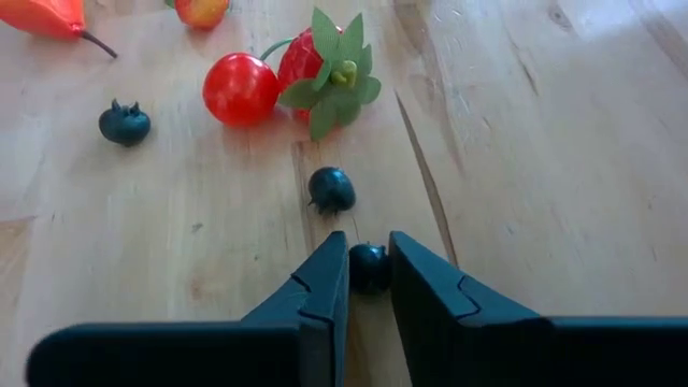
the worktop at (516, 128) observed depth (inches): 5.1
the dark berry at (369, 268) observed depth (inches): 3.9
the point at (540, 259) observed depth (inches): 4.3
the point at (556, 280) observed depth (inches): 4.2
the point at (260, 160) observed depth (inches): 4.9
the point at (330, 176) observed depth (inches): 4.3
